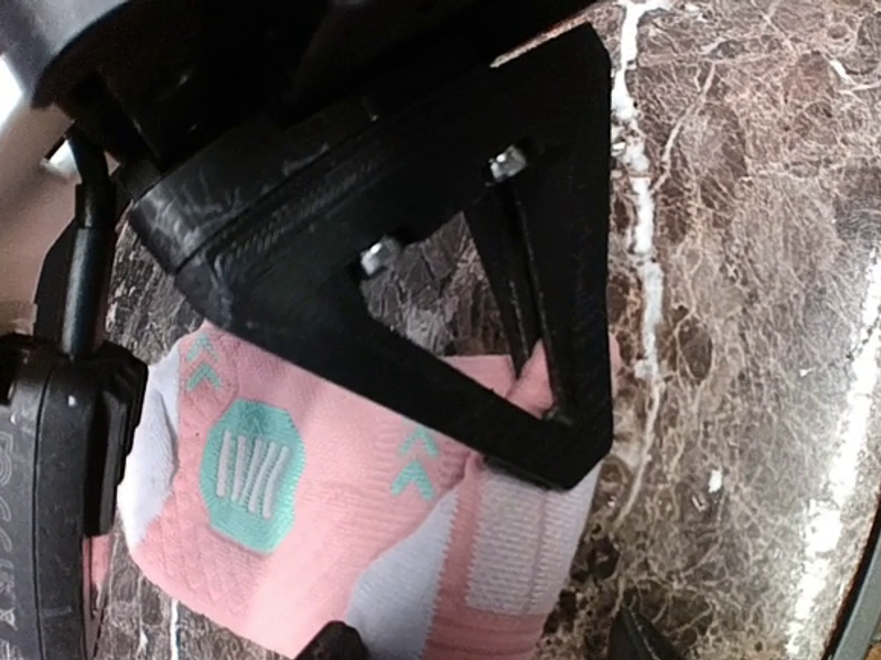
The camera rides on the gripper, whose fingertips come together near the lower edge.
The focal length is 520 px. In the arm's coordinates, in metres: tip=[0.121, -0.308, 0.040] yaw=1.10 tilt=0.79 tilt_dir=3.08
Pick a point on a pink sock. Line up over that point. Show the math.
Pink sock: at (289, 508)
Spot straight below the gripper: (485, 639)
Offset right in the image: about -0.067 m
Offset up in the image: about 0.026 m
Image right, in the arm's axes = (cos(yaw), sin(yaw)) = (cos(1.10), sin(1.10)) = (0.454, 0.891)
Image up, in the arm's axes = (-sin(yaw), cos(yaw)) = (-0.891, 0.454)
Move = offset right * image right + offset up * image up = -0.067 * (0.454, 0.891) + 0.026 * (-0.891, 0.454) = (-0.054, -0.048) m
New position = tip + move = (0.121, -0.308) + (-0.054, -0.048) = (0.067, -0.356) m
Length of the move = sqrt((-0.054)^2 + (-0.048)^2) = 0.072 m
Lined up before the move (within 0.02 m)? 0.072 >= 0.02, so no
